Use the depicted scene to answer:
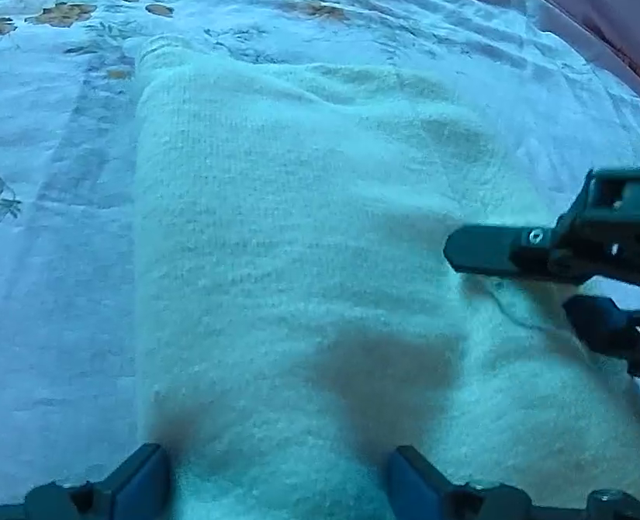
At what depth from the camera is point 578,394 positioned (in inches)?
6.82

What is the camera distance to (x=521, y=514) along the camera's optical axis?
0.284 feet

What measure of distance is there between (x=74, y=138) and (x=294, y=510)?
0.20 meters

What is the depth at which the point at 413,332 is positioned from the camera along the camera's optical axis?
177mm

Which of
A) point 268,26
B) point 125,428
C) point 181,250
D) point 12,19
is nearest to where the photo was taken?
point 125,428

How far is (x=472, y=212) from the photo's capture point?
229mm

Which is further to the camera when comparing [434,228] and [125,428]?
[434,228]

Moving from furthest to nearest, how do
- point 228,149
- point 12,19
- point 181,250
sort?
point 12,19, point 228,149, point 181,250

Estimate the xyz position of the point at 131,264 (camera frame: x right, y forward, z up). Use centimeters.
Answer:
(-6.8, 20.1, -0.1)

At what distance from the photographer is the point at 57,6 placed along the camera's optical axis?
34.5 centimetres

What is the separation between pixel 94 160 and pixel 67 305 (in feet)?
0.28

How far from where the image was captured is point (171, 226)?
0.18 meters

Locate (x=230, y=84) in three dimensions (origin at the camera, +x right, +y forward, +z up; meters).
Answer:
(-0.037, 0.239, 0.076)

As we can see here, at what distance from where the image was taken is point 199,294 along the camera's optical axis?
166mm

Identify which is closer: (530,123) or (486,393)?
(486,393)

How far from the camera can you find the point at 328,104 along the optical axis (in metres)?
0.26

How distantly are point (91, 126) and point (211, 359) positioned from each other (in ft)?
0.52

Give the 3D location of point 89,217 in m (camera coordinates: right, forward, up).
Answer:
(-0.089, 0.212, 0.018)

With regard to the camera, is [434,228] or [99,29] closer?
[434,228]

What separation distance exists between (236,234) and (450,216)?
0.09m

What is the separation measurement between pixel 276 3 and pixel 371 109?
214 mm

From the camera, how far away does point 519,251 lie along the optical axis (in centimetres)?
17.6

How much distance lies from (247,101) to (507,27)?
48.0 centimetres
